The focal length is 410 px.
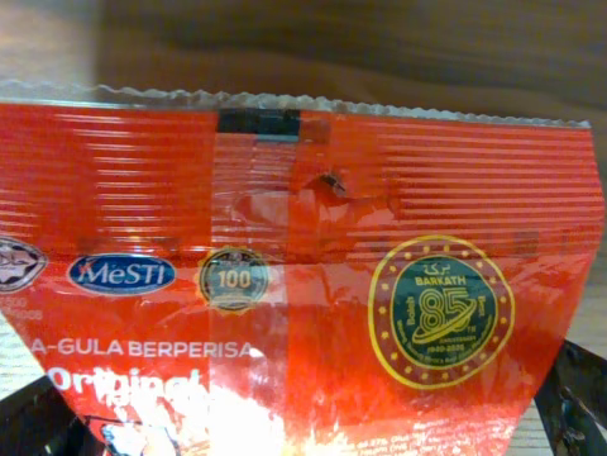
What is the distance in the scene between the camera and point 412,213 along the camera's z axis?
0.070m

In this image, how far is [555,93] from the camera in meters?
0.082

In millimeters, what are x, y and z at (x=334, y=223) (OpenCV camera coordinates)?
(5, -1, 68)

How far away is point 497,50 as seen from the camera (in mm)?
78

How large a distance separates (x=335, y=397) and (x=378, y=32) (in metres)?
0.066

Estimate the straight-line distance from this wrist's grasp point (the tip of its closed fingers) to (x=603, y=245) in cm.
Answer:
7.9

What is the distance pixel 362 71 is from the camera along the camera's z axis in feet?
0.260

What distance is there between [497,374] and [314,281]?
0.122ft

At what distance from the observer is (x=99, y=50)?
77 mm

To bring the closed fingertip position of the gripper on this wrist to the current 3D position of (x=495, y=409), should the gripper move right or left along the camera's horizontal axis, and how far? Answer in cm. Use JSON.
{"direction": "right", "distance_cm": 3.2}

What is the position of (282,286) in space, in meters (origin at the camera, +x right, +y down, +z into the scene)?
(-0.003, 0.010, 0.067)

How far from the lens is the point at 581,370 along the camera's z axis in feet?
0.248

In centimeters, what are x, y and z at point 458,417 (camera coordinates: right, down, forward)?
(2.7, 3.3, 7.1)

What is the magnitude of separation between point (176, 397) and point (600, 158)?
99 millimetres

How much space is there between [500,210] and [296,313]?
4.0 centimetres

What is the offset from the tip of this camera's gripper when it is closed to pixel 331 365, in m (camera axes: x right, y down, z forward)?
(0.003, -0.012, -0.027)

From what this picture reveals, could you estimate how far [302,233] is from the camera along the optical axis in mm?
68

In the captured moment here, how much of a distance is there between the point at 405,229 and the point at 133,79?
0.059 metres

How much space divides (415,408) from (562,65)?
0.071 metres

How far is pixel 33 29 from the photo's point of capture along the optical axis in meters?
0.075

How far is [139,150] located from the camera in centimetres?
6.5
